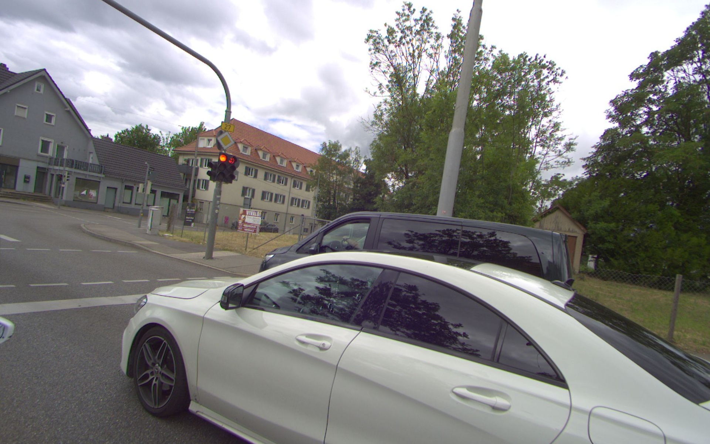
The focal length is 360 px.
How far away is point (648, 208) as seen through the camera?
19470 millimetres

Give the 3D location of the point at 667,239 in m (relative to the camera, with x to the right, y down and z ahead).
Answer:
(16.37, 0.39, 19.20)

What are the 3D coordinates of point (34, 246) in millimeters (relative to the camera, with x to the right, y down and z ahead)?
(-8531, 371, 9650)

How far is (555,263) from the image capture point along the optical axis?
12.9 feet

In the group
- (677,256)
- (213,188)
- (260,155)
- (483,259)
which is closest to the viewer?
(483,259)

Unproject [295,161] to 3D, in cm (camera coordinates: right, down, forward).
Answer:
(-1022, -1140, 6114)

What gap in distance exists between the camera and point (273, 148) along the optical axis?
59589 mm

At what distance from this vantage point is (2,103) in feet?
107

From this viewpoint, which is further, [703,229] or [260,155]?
[260,155]

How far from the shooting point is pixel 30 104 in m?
34.3

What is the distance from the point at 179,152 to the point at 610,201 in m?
51.3

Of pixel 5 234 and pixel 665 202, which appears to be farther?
pixel 665 202

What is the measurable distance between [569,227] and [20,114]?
46.4 m

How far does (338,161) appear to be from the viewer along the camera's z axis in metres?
43.0

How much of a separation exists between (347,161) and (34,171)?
31.1 meters

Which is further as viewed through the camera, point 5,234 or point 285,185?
point 285,185

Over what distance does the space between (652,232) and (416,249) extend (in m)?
22.5

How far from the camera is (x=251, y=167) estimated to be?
5259 centimetres

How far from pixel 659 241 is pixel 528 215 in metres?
11.7

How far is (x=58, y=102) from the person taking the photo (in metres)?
36.0

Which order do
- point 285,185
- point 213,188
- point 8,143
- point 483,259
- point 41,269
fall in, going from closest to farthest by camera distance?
point 483,259
point 41,269
point 8,143
point 213,188
point 285,185

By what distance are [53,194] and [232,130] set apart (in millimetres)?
35146

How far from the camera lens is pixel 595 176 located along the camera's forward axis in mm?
22820
